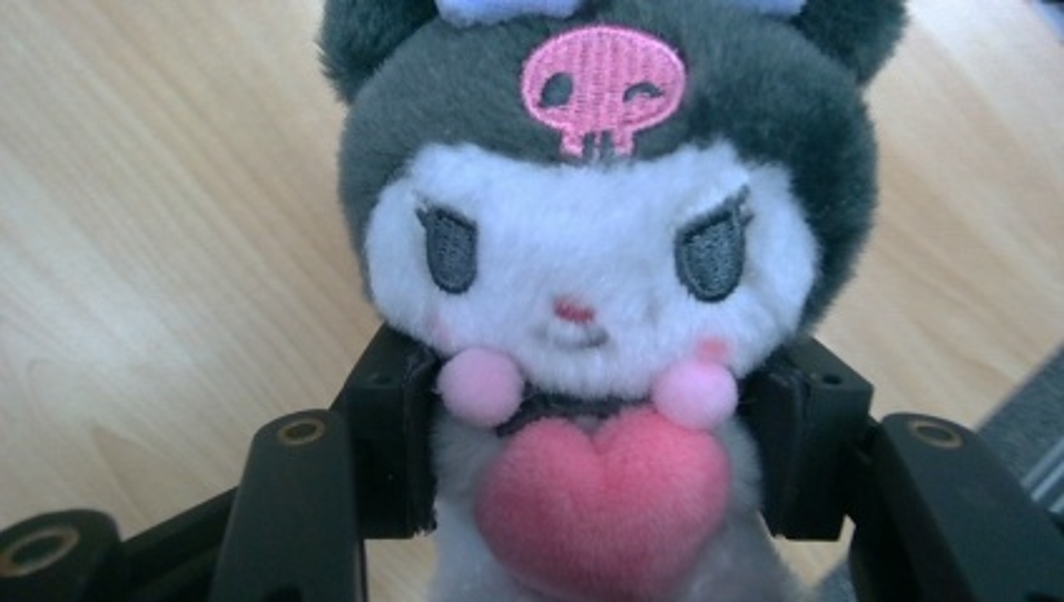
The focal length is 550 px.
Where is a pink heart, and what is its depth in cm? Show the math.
Pixel: (601, 505)
Opposite edges: (478, 505), (723, 505)
Span in the image = 723 - 478 = 245 px
Real span ≈ 3.2 cm
Depth = focal length · real span / span in the image = 550 · 3.2 / 245 = 7.2 cm
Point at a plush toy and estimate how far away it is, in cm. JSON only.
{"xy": [608, 154], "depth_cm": 6.6}
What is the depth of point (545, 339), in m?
0.07
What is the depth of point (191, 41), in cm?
26.3
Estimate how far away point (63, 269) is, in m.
0.26
